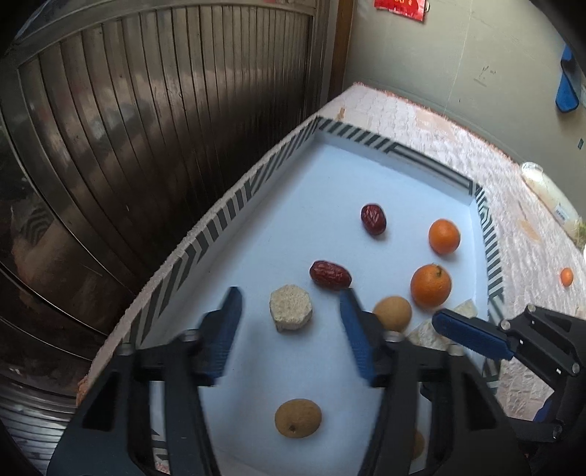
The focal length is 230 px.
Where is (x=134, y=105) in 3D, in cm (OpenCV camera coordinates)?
(-16.1, -13.6, 15.8)

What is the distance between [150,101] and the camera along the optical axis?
0.174 m

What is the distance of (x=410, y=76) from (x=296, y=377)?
33.06 inches

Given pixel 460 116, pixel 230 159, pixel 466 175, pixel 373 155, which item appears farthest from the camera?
pixel 460 116

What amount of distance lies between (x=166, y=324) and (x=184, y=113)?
24.6cm

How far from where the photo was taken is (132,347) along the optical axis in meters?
0.064

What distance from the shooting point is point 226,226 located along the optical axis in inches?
6.17

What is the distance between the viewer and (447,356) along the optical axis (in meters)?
0.062

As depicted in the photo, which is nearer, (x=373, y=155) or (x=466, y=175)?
(x=373, y=155)

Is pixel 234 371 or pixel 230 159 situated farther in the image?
pixel 230 159

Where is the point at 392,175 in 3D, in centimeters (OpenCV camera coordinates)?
(11.6, -7.3, 23.9)

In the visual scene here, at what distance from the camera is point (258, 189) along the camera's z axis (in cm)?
18.1

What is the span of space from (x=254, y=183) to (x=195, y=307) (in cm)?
10.3

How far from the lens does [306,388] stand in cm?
11.4

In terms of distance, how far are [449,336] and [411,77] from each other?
2.591 ft

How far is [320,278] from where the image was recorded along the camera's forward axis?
0.145m

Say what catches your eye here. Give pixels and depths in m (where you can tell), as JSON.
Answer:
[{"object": "ribbed metal shutter", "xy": [146, 128], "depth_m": 0.188}, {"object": "small orange", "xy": [567, 276]}, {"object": "beige cake", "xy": [291, 307], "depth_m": 0.128}, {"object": "white tray", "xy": [330, 176], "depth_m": 0.225}]

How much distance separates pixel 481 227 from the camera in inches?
7.10
